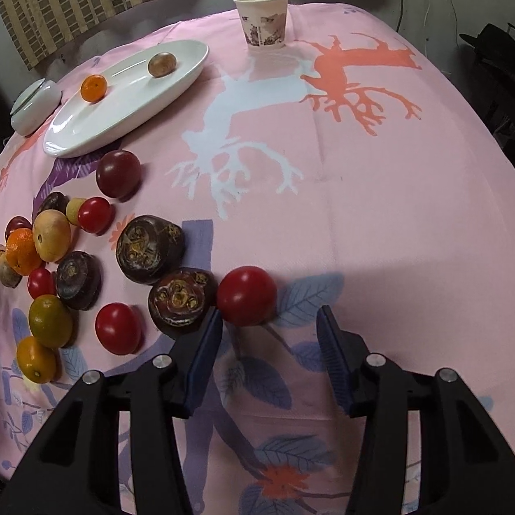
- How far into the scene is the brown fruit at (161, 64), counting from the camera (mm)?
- 250 mm
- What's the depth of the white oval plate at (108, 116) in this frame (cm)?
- 24.8 cm
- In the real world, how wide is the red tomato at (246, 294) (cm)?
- 3.0 cm
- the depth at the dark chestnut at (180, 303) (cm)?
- 12.8 cm
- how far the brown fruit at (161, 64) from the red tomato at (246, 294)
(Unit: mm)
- 331 mm
